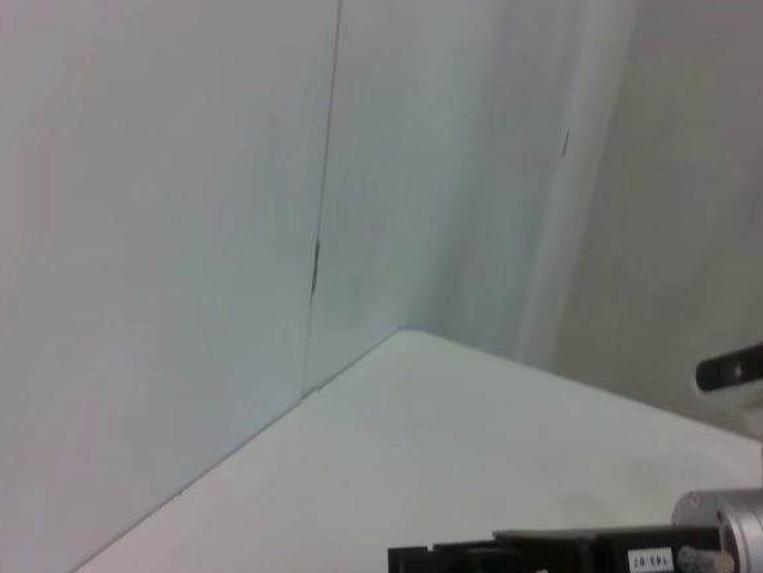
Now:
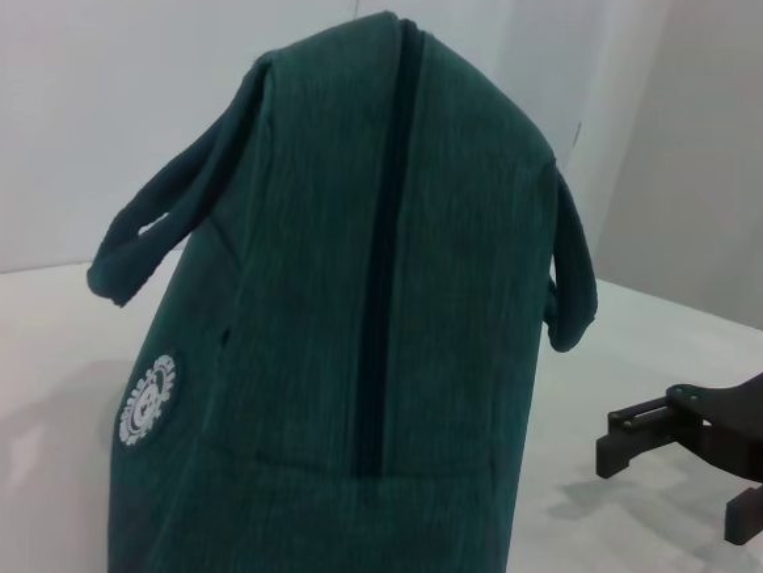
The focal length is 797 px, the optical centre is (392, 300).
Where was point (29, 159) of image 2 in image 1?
out of view
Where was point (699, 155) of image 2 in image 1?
[683, 156]
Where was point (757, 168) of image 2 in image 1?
[746, 168]
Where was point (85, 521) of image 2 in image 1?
out of view
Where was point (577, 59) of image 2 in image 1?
[555, 93]
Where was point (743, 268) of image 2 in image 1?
[734, 273]
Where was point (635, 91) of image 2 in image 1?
[611, 93]
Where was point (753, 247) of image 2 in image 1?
[744, 251]
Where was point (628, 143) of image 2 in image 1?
[605, 146]
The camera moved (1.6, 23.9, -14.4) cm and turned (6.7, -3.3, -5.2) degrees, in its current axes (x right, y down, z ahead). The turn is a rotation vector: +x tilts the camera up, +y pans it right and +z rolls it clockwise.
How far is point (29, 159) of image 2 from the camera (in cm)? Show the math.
Match in image 1: out of view, so can't triangulate
Estimated depth ≈ 51.5 cm
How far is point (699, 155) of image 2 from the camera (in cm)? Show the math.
Match in image 1: (683, 156)
Lens distortion: small
Corrected for the turn = (683, 156) rotated by (-6.7, 3.3, 5.2) degrees = (740, 278)
Parallax in y = 278 − 155 = 123 px
Pixels from centre = 278 − 300 = -22 px
Depth = (focal length × move down − pixels from centre × move ahead) ÷ parallax = (797 × 23.9 − (-22) × (-14.4)) ÷ 123 = (19048.3 − 316.8) ÷ 123 = 18731.5 ÷ 123 = 152.3 cm
